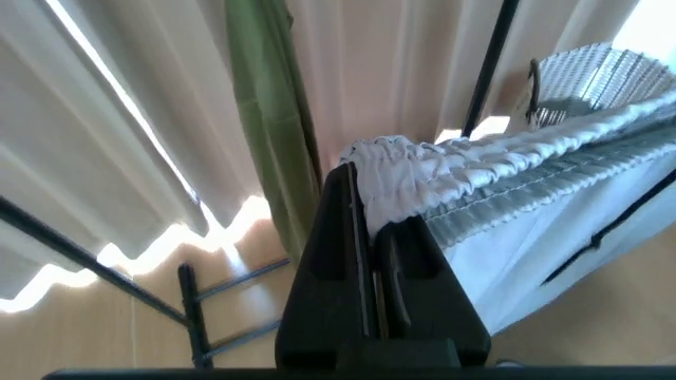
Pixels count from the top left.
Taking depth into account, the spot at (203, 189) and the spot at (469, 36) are 72.5 cm apart.
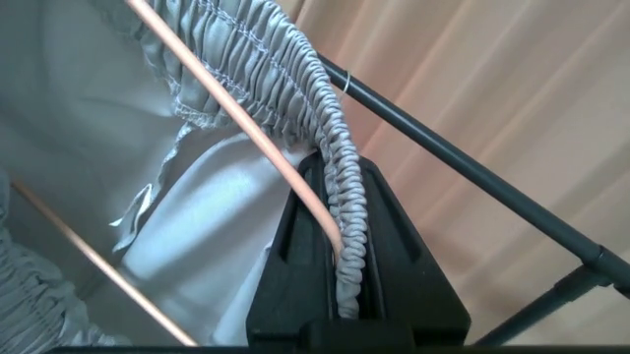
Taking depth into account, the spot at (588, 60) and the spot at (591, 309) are 43.4 cm apart.
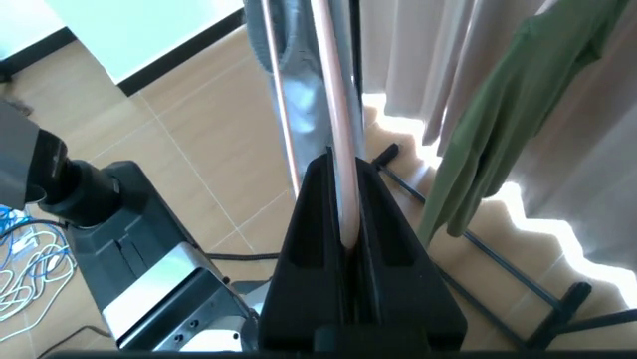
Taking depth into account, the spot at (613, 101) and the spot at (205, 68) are 161.9 cm apart.
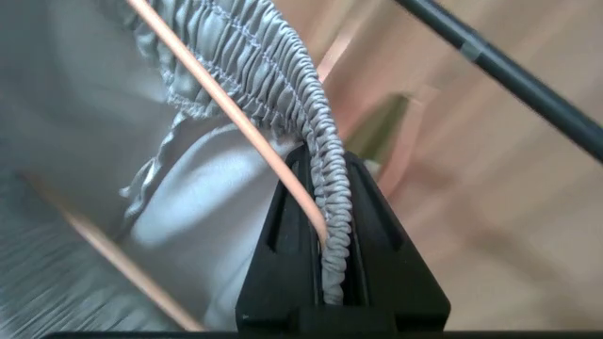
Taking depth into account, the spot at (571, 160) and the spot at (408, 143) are 23.8 cm apart.
